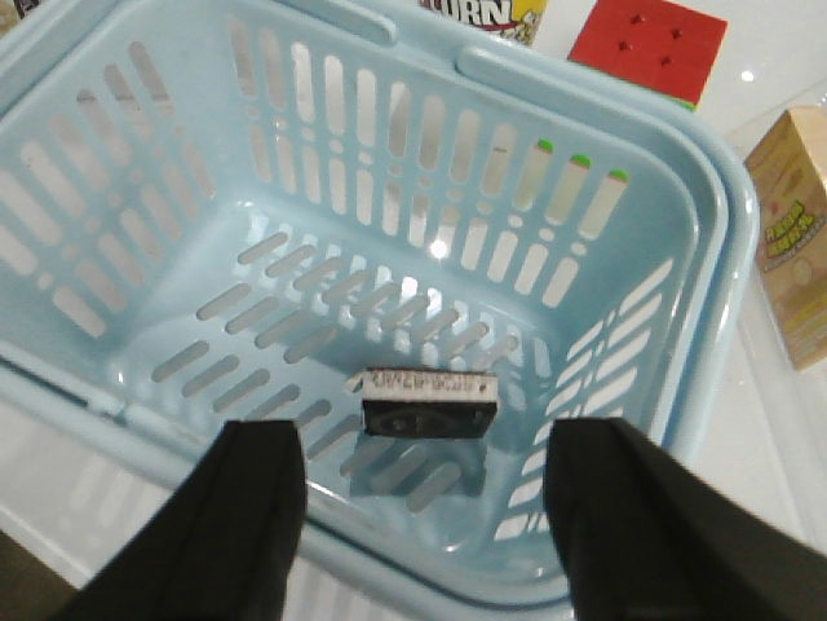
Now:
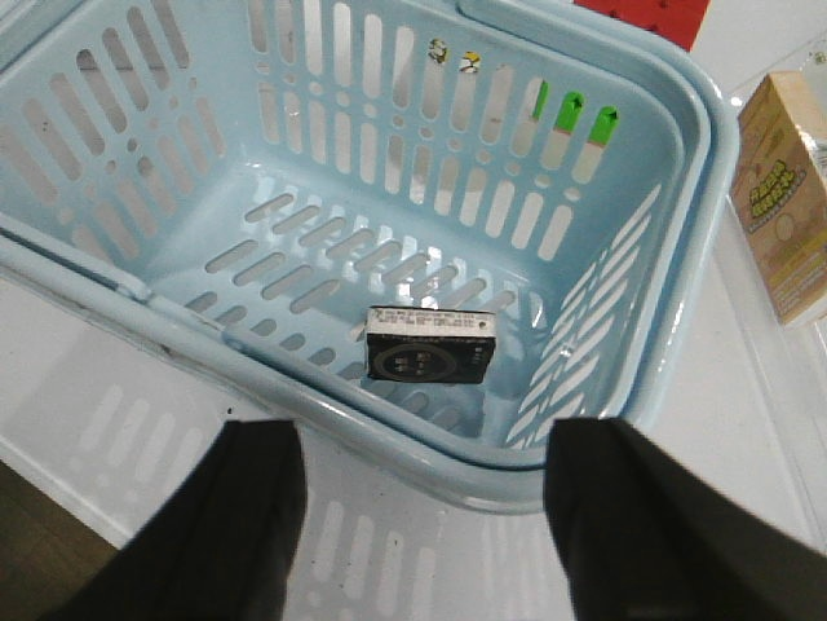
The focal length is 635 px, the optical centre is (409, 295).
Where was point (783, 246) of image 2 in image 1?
[800, 291]
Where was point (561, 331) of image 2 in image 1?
[567, 390]
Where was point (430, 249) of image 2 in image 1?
[430, 291]
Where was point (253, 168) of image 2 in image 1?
[246, 207]
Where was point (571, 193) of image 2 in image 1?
[578, 247]
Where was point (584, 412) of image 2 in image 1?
hidden
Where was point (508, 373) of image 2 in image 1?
[510, 425]
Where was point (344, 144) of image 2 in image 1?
[339, 186]
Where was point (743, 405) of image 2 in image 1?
[754, 459]
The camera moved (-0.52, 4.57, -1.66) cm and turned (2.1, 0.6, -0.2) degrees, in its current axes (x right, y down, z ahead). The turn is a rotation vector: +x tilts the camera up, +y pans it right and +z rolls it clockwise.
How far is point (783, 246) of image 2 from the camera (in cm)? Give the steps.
Same point in image 1: (800, 291)
Lens distortion: small
Corrected for the turn = (800, 291) rotated by (-2.1, -0.6, 0.2) degrees = (791, 316)
Shift in y = 316 - 246 = 70 px
Pixels from centre = 316 - 295 = 21 px
Depth = (focal length * move down - pixels from centre * move ahead) / shift = (635 * 4.57 - 21 * (-1.66)) / 70 = (2901.95 - (-34.86)) / 70 = 2936.81 / 70 = 42.0 cm
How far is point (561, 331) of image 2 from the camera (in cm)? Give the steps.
Same point in image 1: (567, 390)
Lens distortion: small
Corrected for the turn = (567, 390) rotated by (-2.1, -0.6, 0.2) degrees = (561, 414)
Shift in y = 414 - 331 = 83 px
Pixels from centre = 414 - 295 = 119 px
Depth = (focal length * move down - pixels from centre * move ahead) / shift = (635 * 4.57 - 119 * (-1.66)) / 83 = (2901.95 - (-197.54)) / 83 = 3099.49 / 83 = 37.3 cm
